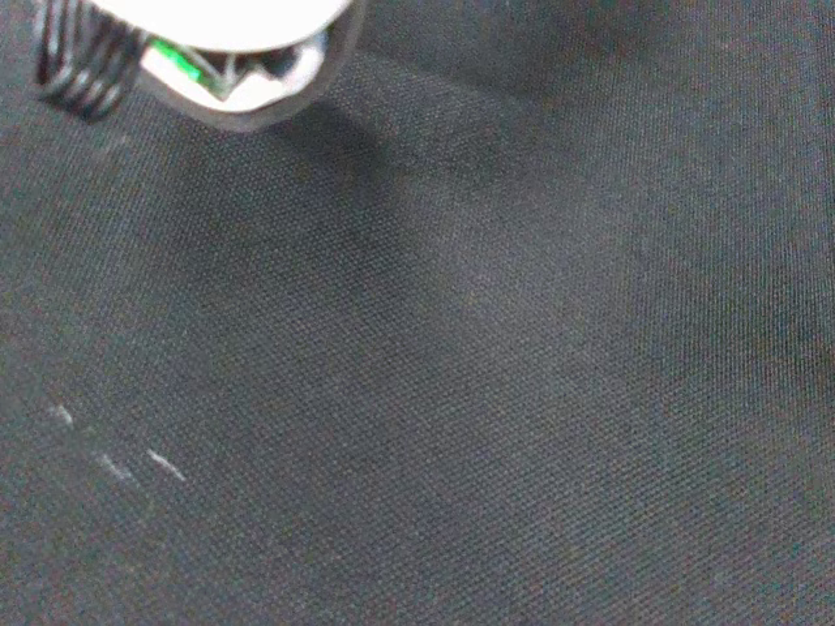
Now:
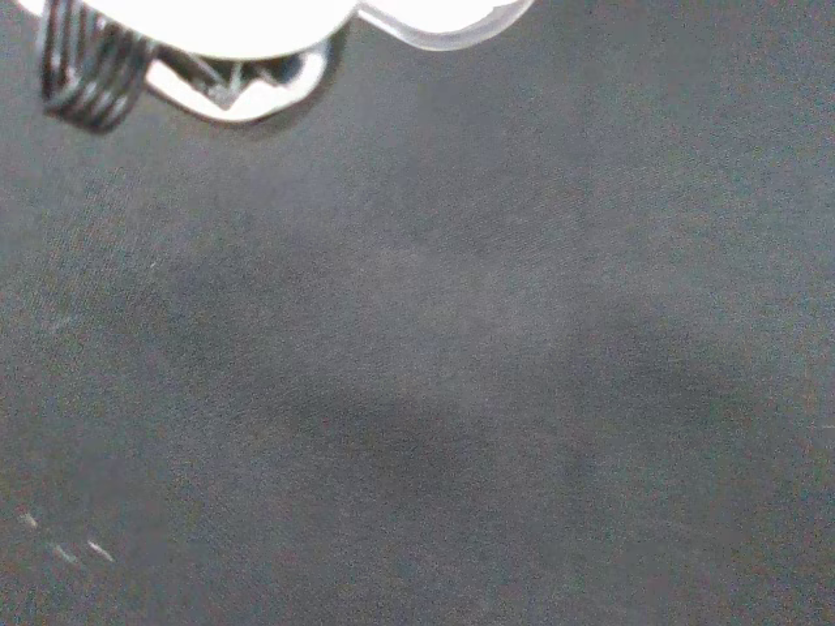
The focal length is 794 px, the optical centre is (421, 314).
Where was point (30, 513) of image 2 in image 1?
[65, 406]
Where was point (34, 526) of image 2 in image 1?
[71, 423]
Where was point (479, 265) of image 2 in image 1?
[690, 103]
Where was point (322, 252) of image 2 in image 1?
[473, 73]
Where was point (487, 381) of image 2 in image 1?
[706, 263]
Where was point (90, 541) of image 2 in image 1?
[150, 449]
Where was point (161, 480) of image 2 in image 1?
[251, 372]
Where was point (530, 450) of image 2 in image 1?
[771, 363]
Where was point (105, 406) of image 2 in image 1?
[173, 263]
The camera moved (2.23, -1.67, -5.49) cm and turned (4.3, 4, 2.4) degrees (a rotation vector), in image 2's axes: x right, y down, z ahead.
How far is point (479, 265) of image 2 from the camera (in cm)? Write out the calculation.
In image 1: (690, 103)
Lens distortion: small
With the camera's turn undone = (690, 103) rotated by (-4.3, -4, -2.4) degrees = (618, 160)
Shift in x = 618 - 479 = 139 px
Pixels from centre = 618 - 421 = 197 px
Depth = (focal length · move right - pixels from centre · move ahead) / shift = (794 · 2.23 - 197 · (-5.49)) / 139 = (1770.62 - (-1081.53)) / 139 = 2852.15 / 139 = 20.5 cm
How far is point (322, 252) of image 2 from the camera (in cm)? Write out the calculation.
In image 1: (473, 73)
Lens distortion: small
With the camera's turn undone = (473, 73) rotated by (-4.3, -4, -2.4) degrees = (408, 136)
Shift in y = 136 - 252 = -116 px
Pixels from centre = 136 - 314 = -178 px
Depth = (focal length · move down - pixels from centre · move ahead) / shift = (794 · (-1.67) - (-178) · (-5.49)) / (-116) = (-1325.98 - 977.22) / (-116) = -2303.2 / (-116) = 19.9 cm
